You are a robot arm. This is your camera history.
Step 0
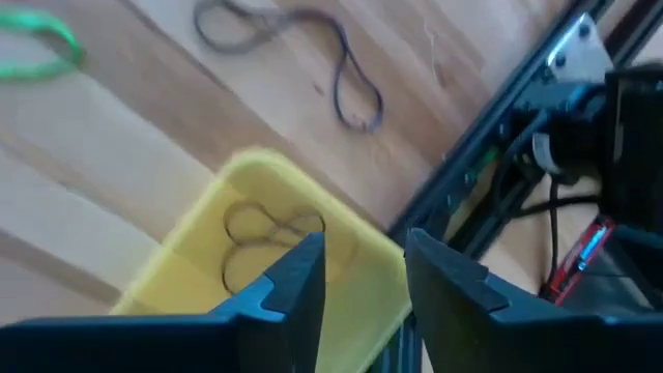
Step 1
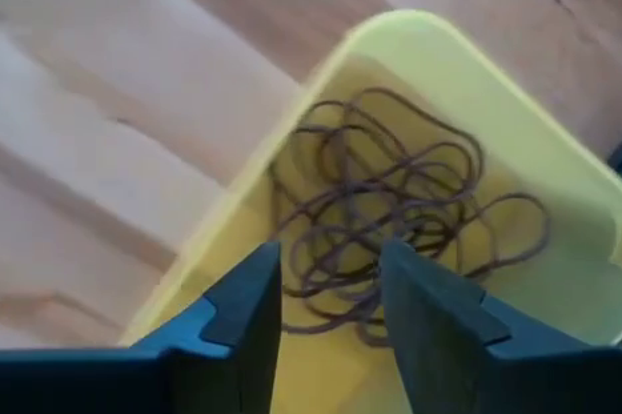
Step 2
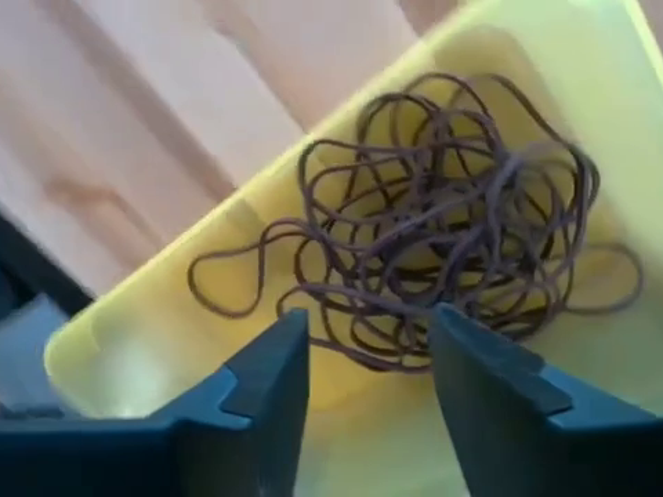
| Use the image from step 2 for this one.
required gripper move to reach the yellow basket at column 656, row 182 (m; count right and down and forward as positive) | 0.095, -0.026, 0.049 |
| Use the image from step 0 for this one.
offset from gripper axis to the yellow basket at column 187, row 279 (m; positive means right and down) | -0.104, 0.072 |
